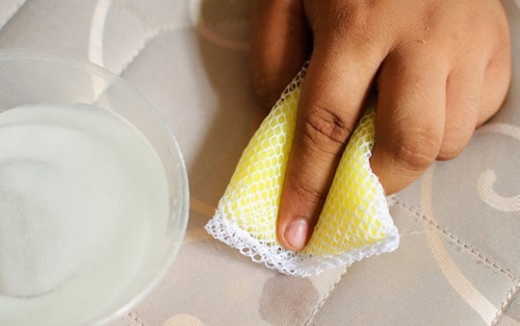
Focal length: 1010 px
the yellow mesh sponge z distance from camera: 40 centimeters
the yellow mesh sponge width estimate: 7 centimeters
